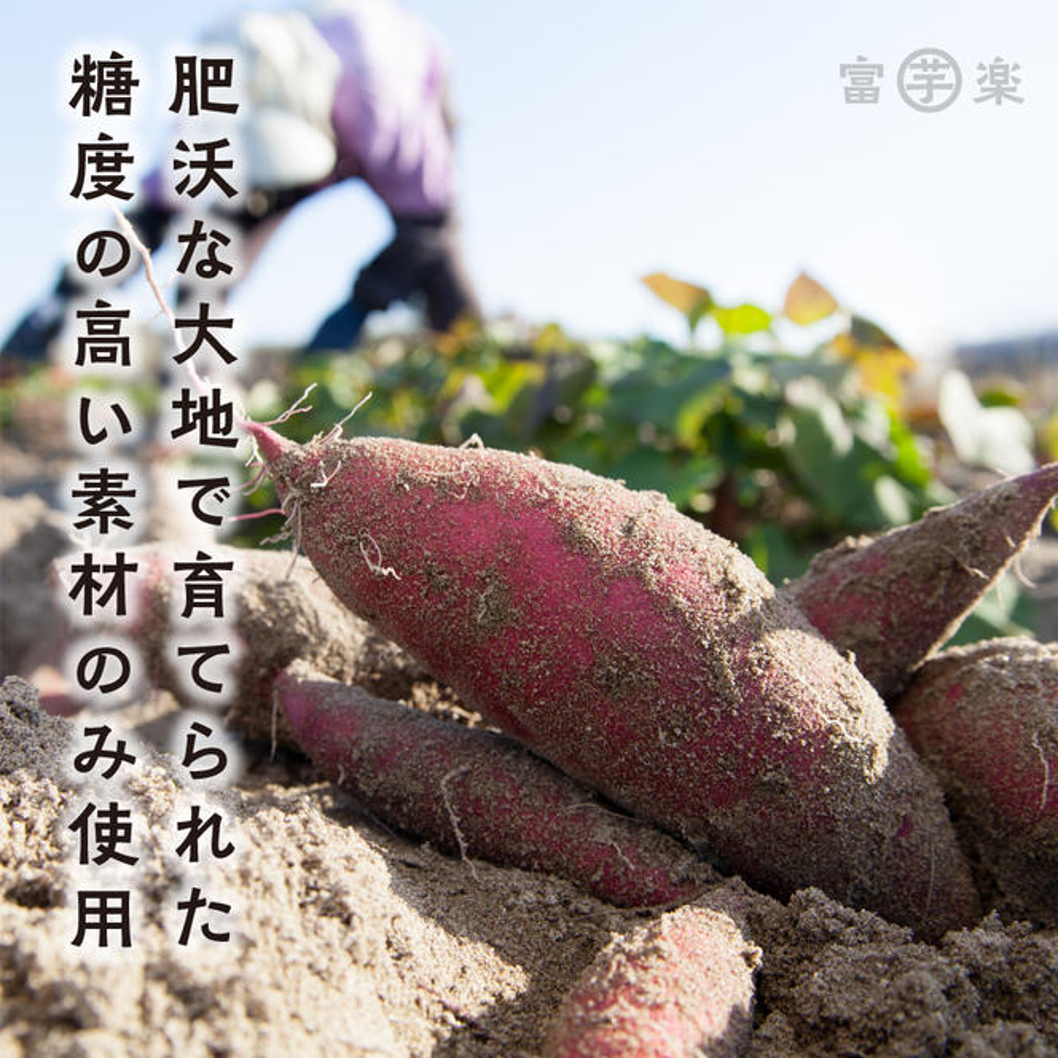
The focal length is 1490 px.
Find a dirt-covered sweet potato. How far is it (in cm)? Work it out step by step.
Position in the image: (633, 662)
Opposite edges: (257, 426), (971, 885)
Size in pixels = √((971 - 257)² + (885 - 426)²) = 849 px
Physical size ≈ 19.0 cm
Distance = focal length · physical size / size in pixels = 1490 · 19.0 / 849 = 33.3 cm
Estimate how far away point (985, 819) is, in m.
0.345
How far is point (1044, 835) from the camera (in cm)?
33.7
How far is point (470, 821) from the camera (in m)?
0.346
